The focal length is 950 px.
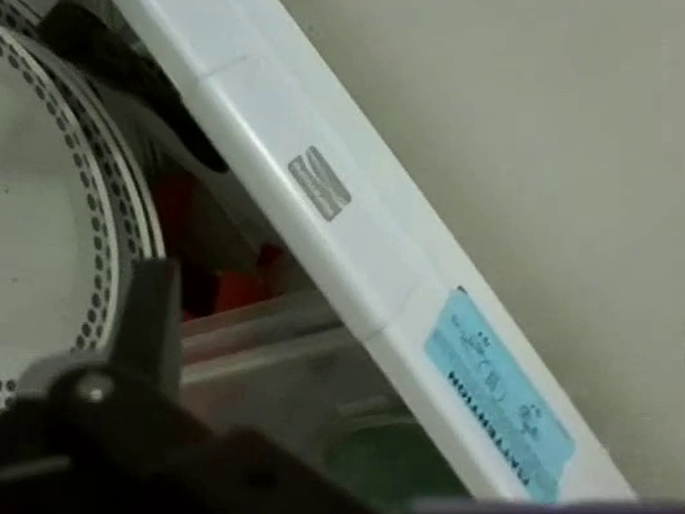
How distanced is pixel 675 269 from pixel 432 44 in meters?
0.167

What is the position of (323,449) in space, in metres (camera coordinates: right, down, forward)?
(-0.012, 0.108, 0.550)

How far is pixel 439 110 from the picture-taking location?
51.0cm

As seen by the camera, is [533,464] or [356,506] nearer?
[356,506]

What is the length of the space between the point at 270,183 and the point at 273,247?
150 millimetres

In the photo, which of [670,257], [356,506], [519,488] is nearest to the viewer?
[356,506]

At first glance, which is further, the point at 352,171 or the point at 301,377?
the point at 301,377

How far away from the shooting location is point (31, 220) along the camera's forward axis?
0.542 meters

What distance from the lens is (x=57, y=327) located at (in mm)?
560

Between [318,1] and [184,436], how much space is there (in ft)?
1.433

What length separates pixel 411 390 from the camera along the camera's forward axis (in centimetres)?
41.5

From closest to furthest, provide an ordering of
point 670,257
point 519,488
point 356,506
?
point 356,506
point 519,488
point 670,257

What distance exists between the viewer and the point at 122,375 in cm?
11.8

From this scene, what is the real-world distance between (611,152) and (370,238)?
5.58 inches

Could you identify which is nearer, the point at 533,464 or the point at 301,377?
the point at 533,464

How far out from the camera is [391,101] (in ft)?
1.701

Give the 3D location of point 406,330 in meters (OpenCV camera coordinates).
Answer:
(0.027, 0.031, 0.416)

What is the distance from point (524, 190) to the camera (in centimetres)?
51.2

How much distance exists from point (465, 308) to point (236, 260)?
0.166m

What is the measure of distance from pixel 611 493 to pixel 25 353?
34.5 cm

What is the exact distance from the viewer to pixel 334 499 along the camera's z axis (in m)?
0.091

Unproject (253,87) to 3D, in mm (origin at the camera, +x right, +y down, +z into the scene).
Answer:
(-40, -75, 416)

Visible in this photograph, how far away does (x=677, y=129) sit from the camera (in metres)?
0.469
